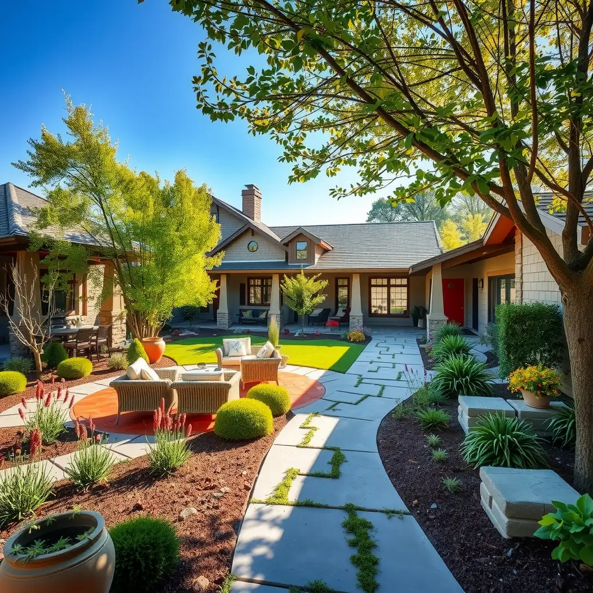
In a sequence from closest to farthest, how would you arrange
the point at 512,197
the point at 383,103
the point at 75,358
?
the point at 383,103
the point at 512,197
the point at 75,358

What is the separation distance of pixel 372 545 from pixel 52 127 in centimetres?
1175

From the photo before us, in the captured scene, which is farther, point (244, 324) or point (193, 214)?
point (244, 324)

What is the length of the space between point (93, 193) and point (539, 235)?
10.8 metres

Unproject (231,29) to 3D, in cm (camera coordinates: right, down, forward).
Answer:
(-58, -241, 314)

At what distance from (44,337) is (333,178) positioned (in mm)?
9105

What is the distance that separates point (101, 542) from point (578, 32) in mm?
6496

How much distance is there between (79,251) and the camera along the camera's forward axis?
33.7 feet

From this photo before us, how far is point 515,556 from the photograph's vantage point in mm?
2789

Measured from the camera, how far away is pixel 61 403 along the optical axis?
6746mm

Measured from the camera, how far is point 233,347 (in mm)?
8984

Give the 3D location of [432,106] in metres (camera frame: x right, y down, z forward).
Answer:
(1.73, -2.43, 4.45)

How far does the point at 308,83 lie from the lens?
182 inches

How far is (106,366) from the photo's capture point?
1022 centimetres

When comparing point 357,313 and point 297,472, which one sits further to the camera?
point 357,313

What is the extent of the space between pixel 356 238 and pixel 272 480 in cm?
1804

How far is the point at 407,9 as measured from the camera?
4.11 m

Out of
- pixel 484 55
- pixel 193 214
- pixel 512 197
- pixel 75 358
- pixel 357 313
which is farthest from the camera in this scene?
pixel 357 313

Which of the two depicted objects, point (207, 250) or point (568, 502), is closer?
point (568, 502)

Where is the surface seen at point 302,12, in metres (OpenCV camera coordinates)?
(0.05, -2.67, 3.27)

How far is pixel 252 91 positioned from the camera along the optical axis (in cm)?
321

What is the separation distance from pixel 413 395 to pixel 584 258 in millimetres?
3804

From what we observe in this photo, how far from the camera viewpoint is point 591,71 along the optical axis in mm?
4957
